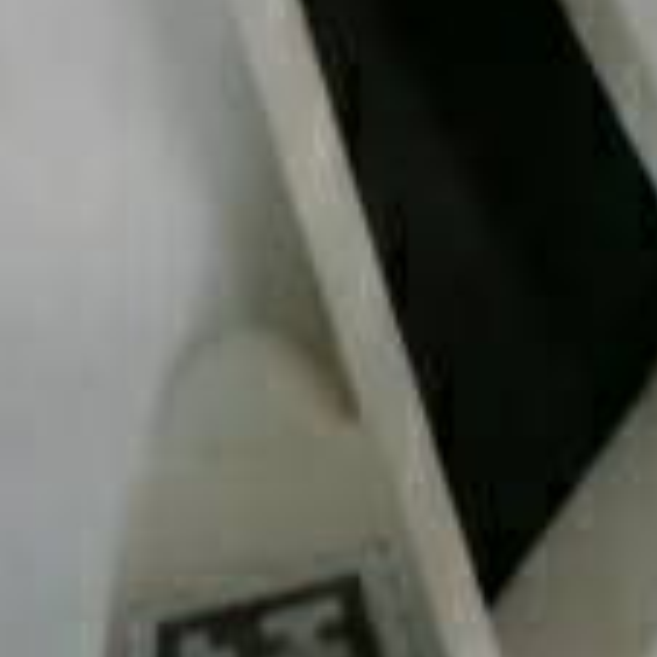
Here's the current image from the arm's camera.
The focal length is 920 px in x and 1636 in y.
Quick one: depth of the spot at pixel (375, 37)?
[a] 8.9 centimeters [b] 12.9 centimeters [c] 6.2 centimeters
b
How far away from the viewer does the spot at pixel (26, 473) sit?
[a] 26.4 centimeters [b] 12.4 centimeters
b
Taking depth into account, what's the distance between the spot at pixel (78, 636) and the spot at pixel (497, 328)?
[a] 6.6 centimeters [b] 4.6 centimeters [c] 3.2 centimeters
a
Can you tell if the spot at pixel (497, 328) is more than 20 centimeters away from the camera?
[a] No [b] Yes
a
